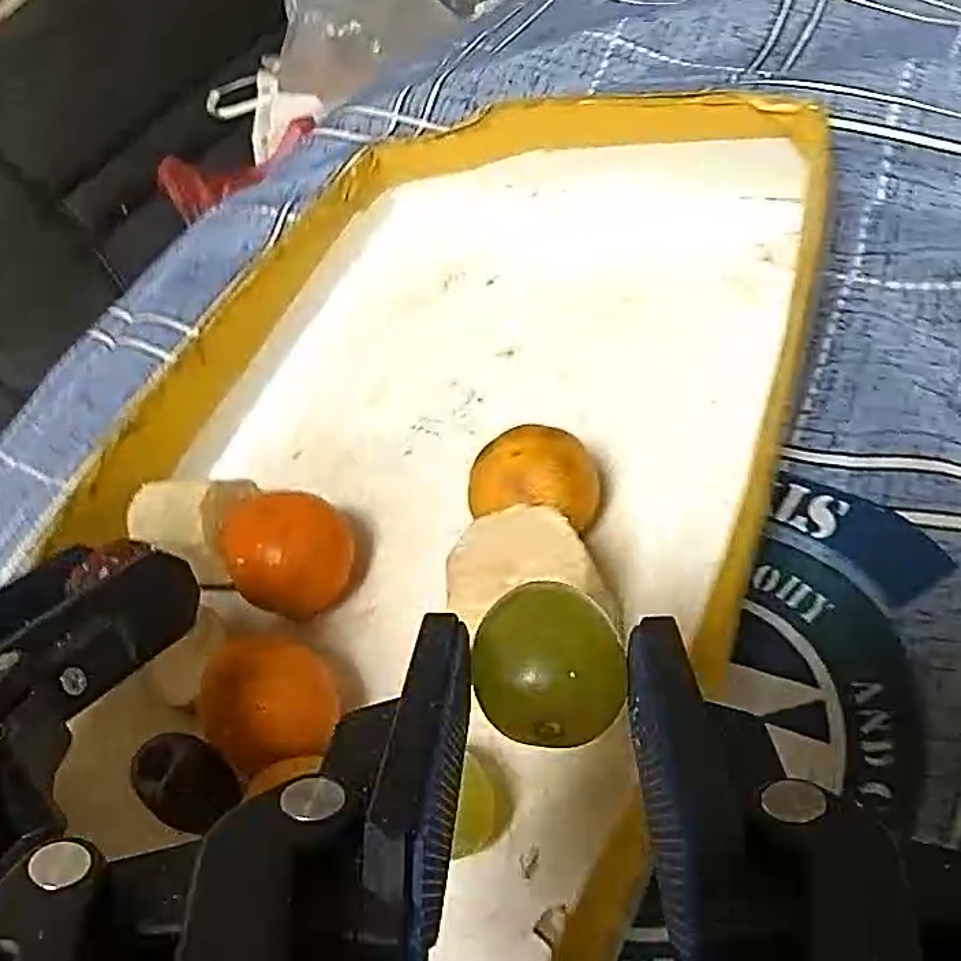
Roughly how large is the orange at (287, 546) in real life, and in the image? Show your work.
Real span ≈ 3.3 cm
Edge pixels: (287, 492), (287, 617)
Apparent span = 617 − 492 = 125 px
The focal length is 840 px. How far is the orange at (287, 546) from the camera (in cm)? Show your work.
Depth = focal length × real span / apparent span = 840 × 3.3 / 125 = 22.2 cm
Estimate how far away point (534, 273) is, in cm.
28.9
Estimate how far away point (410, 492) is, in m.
0.242
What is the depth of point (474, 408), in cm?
25.6
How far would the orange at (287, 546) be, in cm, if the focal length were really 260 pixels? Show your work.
Depth = focal length × real span / apparent span = 260 × 3.3 / 125 = 6.9 cm
